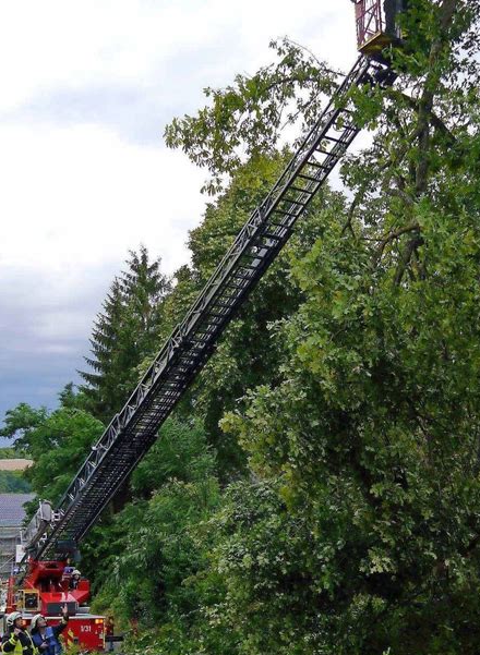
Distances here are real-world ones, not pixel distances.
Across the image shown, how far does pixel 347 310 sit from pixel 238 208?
2000cm

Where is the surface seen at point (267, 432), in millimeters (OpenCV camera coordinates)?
(241, 909, 6914)

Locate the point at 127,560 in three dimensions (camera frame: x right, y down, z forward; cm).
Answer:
(-257, 532, 1819)

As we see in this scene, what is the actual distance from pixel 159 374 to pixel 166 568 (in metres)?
4.69

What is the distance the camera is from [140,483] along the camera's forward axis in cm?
2294

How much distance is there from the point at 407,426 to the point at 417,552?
111 cm

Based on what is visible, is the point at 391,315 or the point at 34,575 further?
the point at 34,575

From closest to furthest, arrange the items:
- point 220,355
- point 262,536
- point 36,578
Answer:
point 262,536
point 36,578
point 220,355

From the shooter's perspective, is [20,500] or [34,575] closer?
[34,575]

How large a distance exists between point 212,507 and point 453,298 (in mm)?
13456

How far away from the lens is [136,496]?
2437cm

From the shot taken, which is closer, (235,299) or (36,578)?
(235,299)

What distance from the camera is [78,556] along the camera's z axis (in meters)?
19.9

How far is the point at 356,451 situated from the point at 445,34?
169 inches

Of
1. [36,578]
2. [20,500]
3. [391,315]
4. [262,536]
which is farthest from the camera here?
[20,500]

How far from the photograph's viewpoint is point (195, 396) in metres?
25.1

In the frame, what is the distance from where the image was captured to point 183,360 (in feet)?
49.5

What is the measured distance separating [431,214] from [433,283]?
2.07 feet

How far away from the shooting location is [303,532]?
311 inches

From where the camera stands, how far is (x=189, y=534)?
1508 cm

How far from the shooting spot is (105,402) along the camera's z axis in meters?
38.0

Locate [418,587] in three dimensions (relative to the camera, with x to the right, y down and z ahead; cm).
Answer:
(165, 241, 740)

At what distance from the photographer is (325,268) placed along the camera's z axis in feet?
21.9
